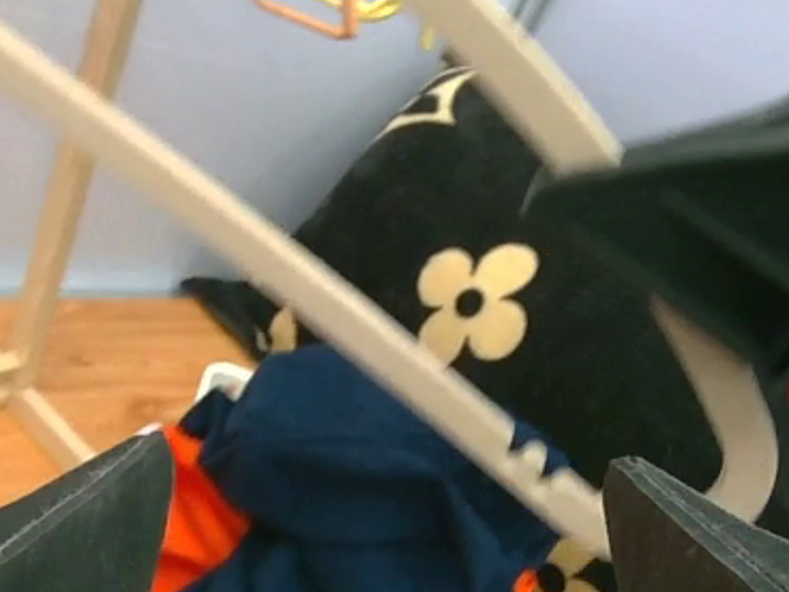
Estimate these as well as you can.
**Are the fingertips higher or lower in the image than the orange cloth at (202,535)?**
higher

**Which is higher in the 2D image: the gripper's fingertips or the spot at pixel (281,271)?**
the spot at pixel (281,271)

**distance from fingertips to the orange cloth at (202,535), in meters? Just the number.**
0.280

